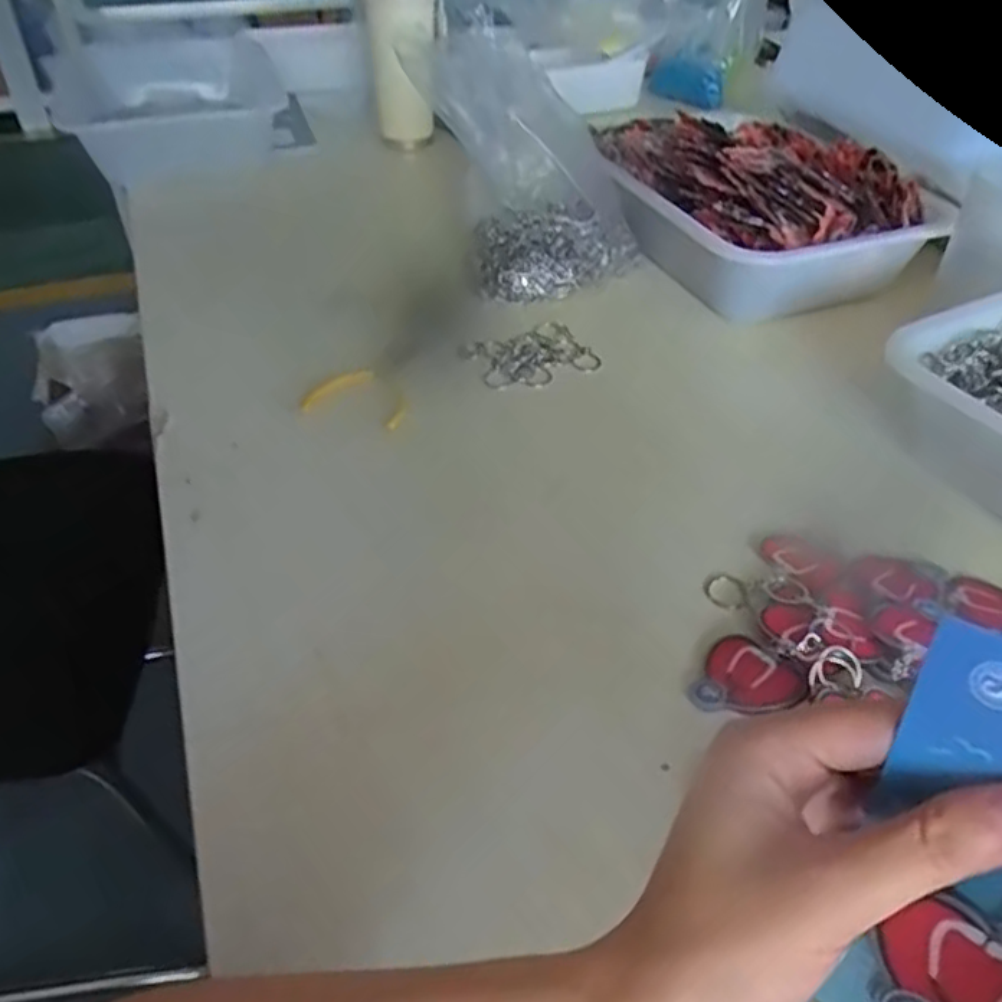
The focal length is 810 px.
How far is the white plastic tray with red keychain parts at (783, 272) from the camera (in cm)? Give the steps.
Opposite edges: (607, 172), (957, 211)
Real size ≈ 32.8 cm
Size in the image = √((957 − 607)² + (211 − 172)²) = 352 px
Distance from the camera = focal length × real size ÷ size in the image = 810 × 32.8 ÷ 352 = 75.5 cm
